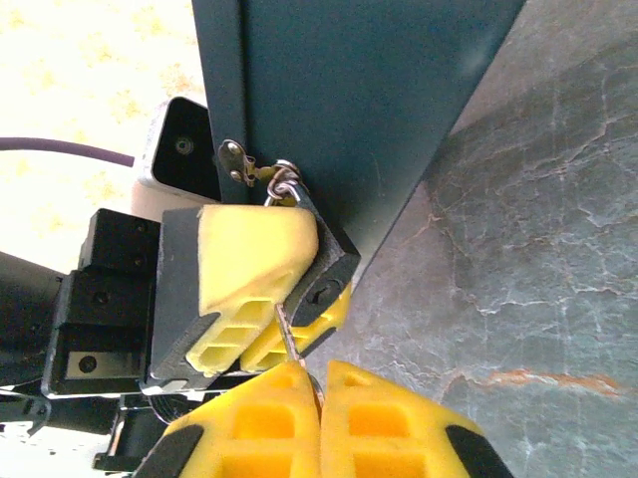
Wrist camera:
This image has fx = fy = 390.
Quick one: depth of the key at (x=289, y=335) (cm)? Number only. 11.1
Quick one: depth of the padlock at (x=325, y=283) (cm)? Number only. 11.2
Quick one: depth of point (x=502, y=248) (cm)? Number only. 18.0
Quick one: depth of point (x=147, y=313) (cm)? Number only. 14.9
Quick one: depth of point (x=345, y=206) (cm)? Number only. 13.5
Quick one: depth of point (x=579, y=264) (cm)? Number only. 14.4
